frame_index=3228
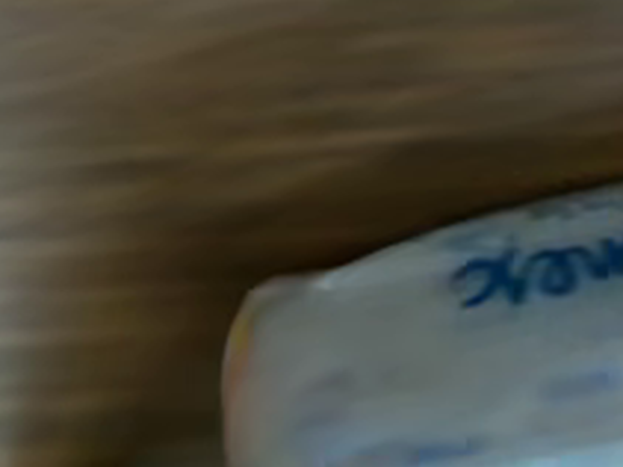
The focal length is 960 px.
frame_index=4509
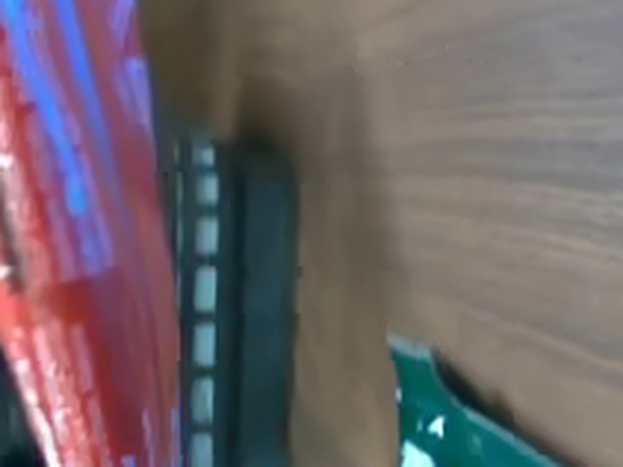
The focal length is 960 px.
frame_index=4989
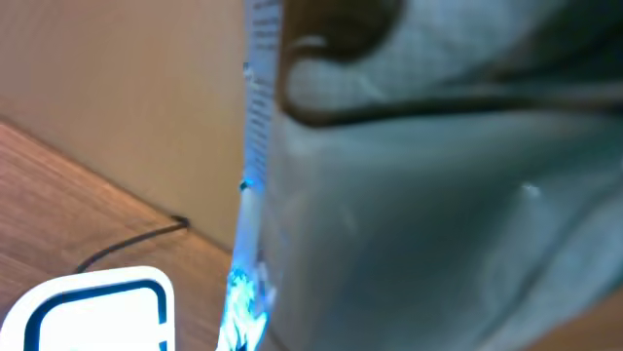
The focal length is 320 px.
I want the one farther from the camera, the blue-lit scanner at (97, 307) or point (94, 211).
point (94, 211)
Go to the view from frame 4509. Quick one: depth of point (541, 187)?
about 0.298 meters
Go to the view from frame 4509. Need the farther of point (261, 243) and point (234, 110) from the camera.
point (234, 110)
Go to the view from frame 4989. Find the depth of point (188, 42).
about 0.213 meters
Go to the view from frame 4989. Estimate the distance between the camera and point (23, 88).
about 0.246 meters
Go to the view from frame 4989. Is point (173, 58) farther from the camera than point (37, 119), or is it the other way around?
point (37, 119)
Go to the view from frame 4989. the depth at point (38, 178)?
about 0.265 meters
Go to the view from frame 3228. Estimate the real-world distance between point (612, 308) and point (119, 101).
about 0.038 meters
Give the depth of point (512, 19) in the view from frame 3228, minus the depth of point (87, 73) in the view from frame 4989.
-0.163 meters
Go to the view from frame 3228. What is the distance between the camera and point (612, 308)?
about 0.073 meters
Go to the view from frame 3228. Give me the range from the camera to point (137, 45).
about 0.067 meters
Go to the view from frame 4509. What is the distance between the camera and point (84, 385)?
about 0.081 meters
